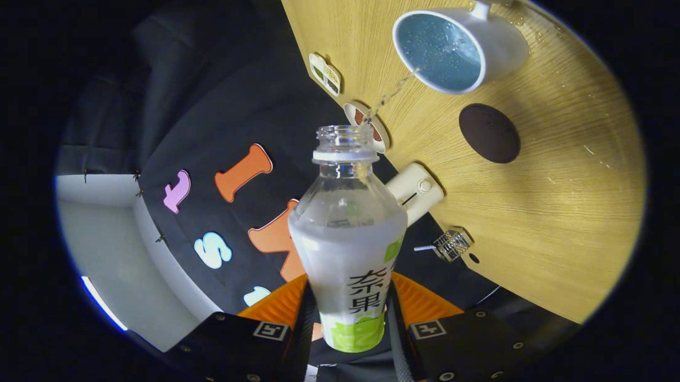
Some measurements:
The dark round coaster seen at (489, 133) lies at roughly 197 mm from the camera.
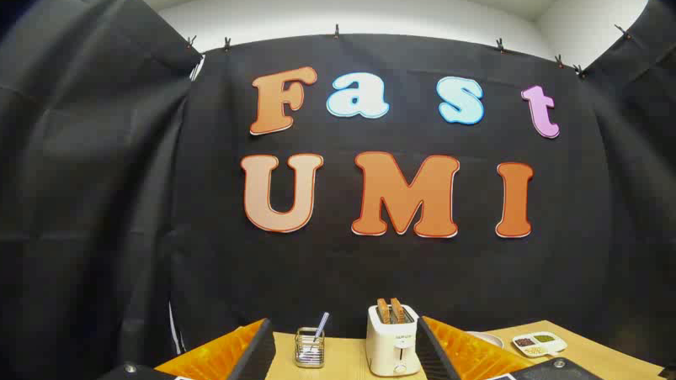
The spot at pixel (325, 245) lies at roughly 851 mm from the camera.
